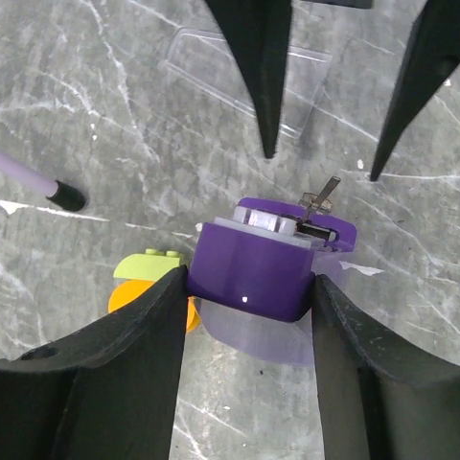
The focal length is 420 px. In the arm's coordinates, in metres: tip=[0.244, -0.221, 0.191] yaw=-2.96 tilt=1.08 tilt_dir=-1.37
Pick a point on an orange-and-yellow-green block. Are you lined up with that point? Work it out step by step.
Orange-and-yellow-green block: pixel (143, 268)
Going straight down, the gripper lands at: (253, 281)
Error right in the picture ≈ -0.094 m
Error up in the picture ≈ 0.019 m
Picture right, in the arm's axes = (cos(yaw), sin(yaw)) = (cos(-2.96), sin(-2.96)) = (-0.984, -0.181)
Picture up, in the arm's axes = (-sin(yaw), cos(yaw)) = (0.181, -0.984)
Move = error right × picture right + error up × picture up = -0.094 × (-0.984, -0.181) + 0.019 × (0.181, -0.984) = (0.096, -0.002) m
Goal = tip + move = (0.244, -0.221) + (0.096, -0.002) = (0.340, -0.223) m
Length of the move = √(0.096² + (-0.002)²) = 0.096 m
Lined up (within 0.02 m)? 0.096 ≥ 0.02, so no
